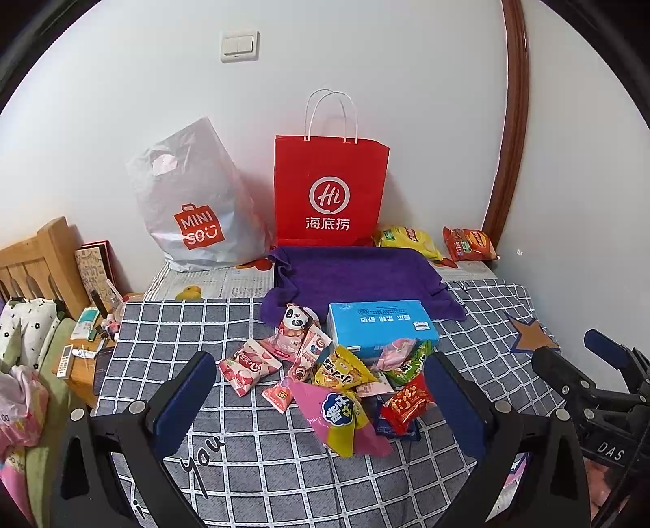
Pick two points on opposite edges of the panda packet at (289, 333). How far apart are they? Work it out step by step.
Physical size ≈ 8.7 cm
Edges: (274, 355), (309, 308)
Size in pixels = √((309 − 274)² + (355 − 308)²) = 59 px
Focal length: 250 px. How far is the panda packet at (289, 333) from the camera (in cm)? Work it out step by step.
Distance = focal length × physical size / size in pixels = 250 × 8.7 / 59 = 36.9 cm
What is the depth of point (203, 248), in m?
0.479
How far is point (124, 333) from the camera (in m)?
0.335
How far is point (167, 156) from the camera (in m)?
0.326
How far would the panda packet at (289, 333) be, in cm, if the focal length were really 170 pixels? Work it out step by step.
Distance = focal length × physical size / size in pixels = 170 × 8.7 / 59 = 25.1 cm
